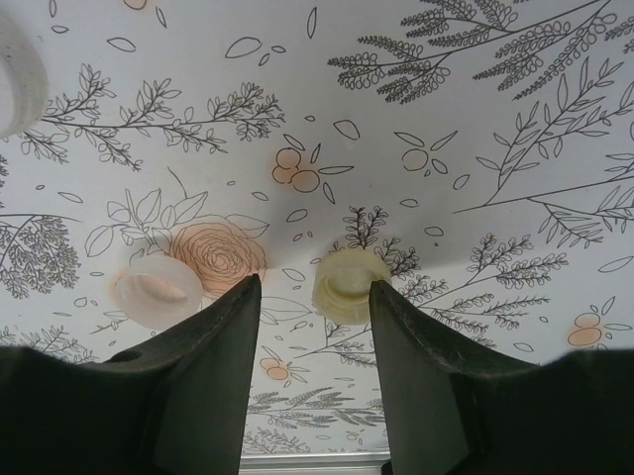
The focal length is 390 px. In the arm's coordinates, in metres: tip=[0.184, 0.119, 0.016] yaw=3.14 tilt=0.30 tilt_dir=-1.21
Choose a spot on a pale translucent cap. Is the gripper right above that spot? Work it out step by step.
Pale translucent cap: pixel (347, 274)
Where the gripper would land: (316, 276)
Error right in the image: about 0.012 m
Error up in the image: about 0.002 m
Image right, in the arm's axes = (cos(yaw), sin(yaw)) = (cos(3.14), sin(3.14)) = (-1.000, 0.002)
Image up, in the arm's axes = (-sin(yaw), cos(yaw)) = (-0.002, -1.000)
Move = error right * image right + error up * image up = 0.012 * (-1.000, 0.002) + 0.002 * (-0.002, -1.000) = (-0.012, -0.002) m
Goal = tip + move = (0.184, 0.119) + (-0.012, -0.002) = (0.172, 0.117) m
Distance to move = sqrt((-0.012)^2 + (-0.002)^2) = 0.012 m
Lined up (within 0.02 m)? 0.012 < 0.02, so yes
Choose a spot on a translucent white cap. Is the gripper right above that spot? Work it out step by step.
Translucent white cap: pixel (23, 74)
Where the gripper would land: (316, 276)
Error right in the image: about -0.087 m
Error up in the image: about 0.075 m
Image right, in the arm's axes = (cos(yaw), sin(yaw)) = (cos(3.14), sin(3.14)) = (-1.000, 0.002)
Image up, in the arm's axes = (-sin(yaw), cos(yaw)) = (-0.002, -1.000)
Move = error right * image right + error up * image up = -0.087 * (-1.000, 0.002) + 0.075 * (-0.002, -1.000) = (0.087, -0.075) m
Goal = tip + move = (0.184, 0.119) + (0.087, -0.075) = (0.271, 0.044) m
Distance to move = sqrt(0.087^2 + (-0.075)^2) = 0.115 m
Lined up (within 0.02 m)? 0.115 >= 0.02, so no
